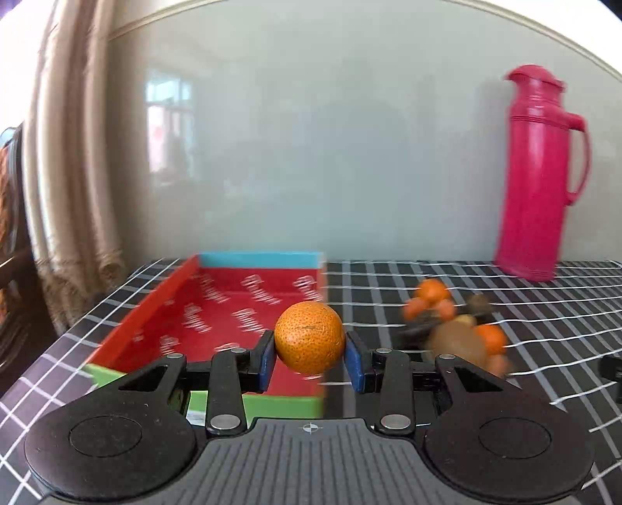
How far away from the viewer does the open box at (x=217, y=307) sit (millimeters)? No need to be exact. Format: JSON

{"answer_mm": 352}

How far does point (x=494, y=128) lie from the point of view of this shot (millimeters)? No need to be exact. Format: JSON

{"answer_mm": 427}

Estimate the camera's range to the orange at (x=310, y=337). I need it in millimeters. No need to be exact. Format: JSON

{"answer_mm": 118}

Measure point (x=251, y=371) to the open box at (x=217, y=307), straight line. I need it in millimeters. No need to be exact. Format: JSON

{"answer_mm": 272}

